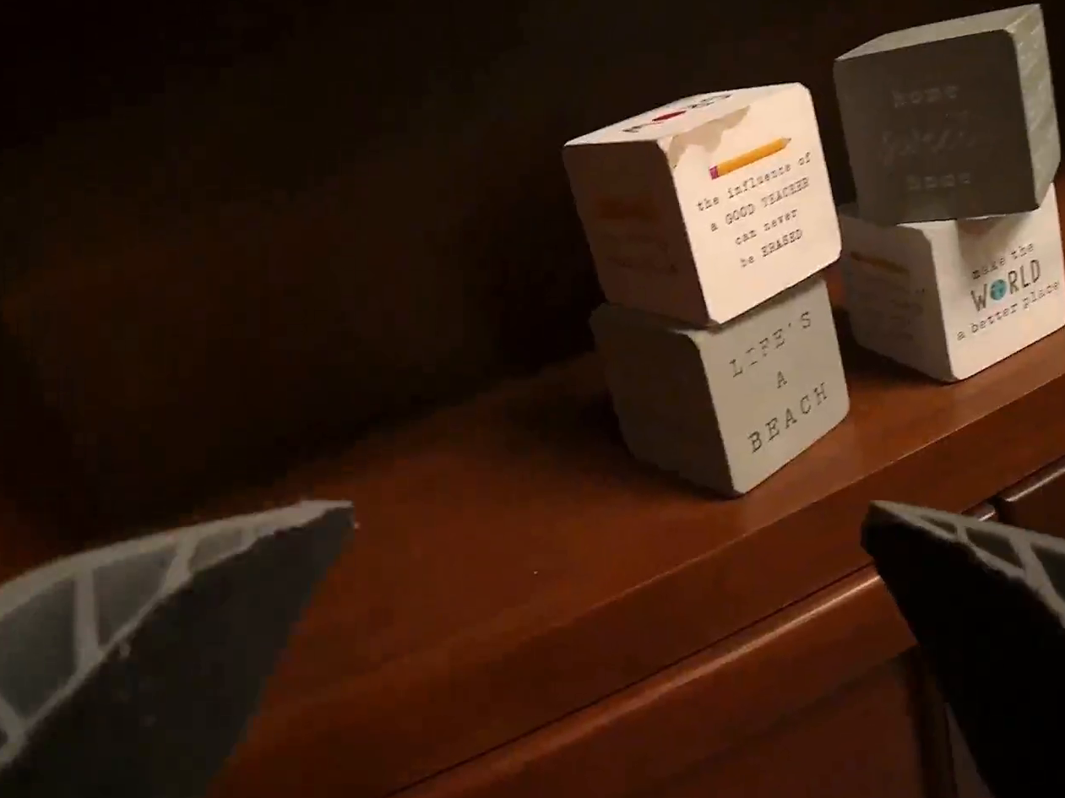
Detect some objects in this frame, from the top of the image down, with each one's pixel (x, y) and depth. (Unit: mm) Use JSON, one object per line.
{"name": "gray cube block", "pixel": [953, 118], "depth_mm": 327}
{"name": "white cube block", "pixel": [703, 209], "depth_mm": 300}
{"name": "white cube block", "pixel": [722, 409], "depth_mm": 322}

